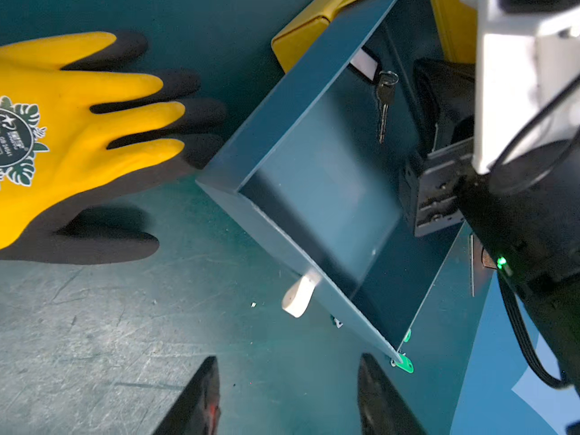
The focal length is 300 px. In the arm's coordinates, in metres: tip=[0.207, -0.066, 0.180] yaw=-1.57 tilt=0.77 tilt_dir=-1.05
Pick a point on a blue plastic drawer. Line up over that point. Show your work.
Blue plastic drawer: at (306, 97)
Spot straight below the gripper: (152, 244)
Offset right in the image ≈ 0.046 m
Offset up in the image ≈ 0.082 m
Image right, in the arm's axes = (cos(yaw), sin(yaw)) = (cos(-1.57), sin(-1.57)) = (0.001, -1.000)
Image up, in the arm's axes = (-sin(yaw), cos(yaw)) = (1.000, 0.001)
Move = offset right * image right + offset up * image up = 0.046 * (0.001, -1.000) + 0.082 * (1.000, 0.001) = (0.082, -0.046) m
Goal = tip + move = (0.207, -0.066) + (0.082, -0.046) = (0.289, -0.112) m
Length of the move = sqrt(0.082^2 + (-0.046)^2) = 0.094 m
Lined up already (within 0.02 m)? 0.094 >= 0.02, so no
